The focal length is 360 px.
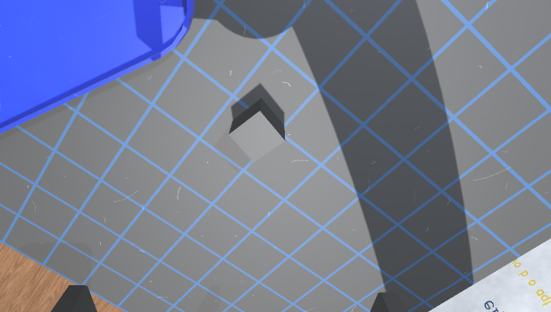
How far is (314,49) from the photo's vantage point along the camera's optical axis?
0.216m

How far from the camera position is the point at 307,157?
24.7 cm

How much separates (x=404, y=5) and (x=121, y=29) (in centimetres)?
15.8

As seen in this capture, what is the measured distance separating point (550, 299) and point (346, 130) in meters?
0.496

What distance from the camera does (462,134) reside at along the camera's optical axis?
0.786 ft

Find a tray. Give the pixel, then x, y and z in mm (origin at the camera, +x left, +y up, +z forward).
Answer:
[1,43], at (167, 69, 209)

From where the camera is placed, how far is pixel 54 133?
0.783 ft

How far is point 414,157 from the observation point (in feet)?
0.810

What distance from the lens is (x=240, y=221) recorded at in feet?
0.888

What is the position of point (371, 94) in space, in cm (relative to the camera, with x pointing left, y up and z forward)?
(-5.7, 3.7, 22.8)

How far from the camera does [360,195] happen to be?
260mm

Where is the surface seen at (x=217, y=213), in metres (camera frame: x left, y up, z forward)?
(0.044, -0.043, 0.268)

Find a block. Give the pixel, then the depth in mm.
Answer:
(257,130), 213 mm

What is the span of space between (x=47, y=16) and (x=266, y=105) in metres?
0.138

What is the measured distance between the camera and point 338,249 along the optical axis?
0.925 feet

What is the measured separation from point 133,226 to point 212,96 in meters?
0.126
